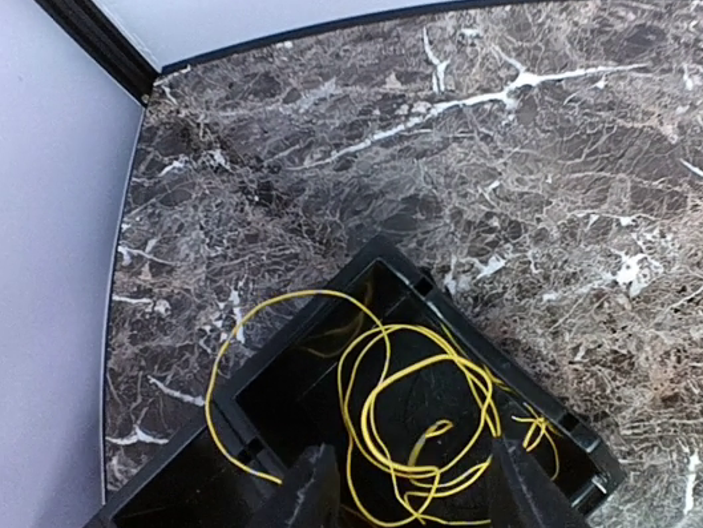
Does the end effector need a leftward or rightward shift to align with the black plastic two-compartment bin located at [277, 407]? left
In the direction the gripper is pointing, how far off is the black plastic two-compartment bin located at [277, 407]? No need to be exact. 12 centimeters
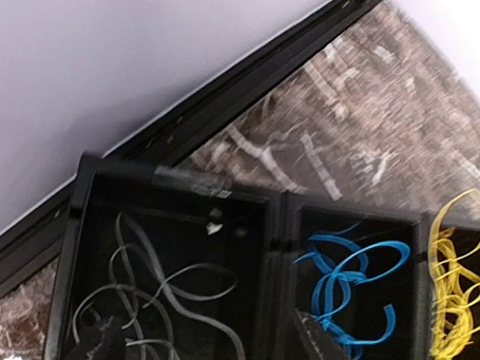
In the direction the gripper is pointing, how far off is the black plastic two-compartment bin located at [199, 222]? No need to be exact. 16 centimeters
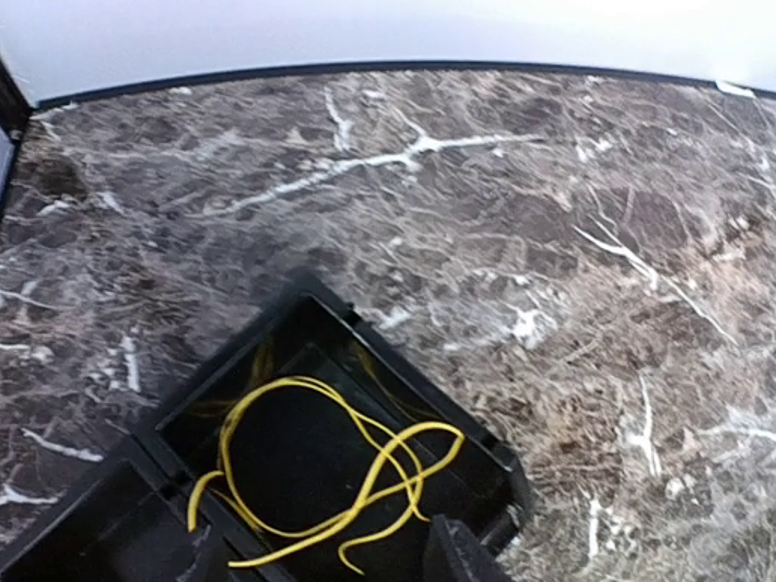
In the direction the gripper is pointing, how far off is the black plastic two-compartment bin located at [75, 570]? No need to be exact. 10 centimeters
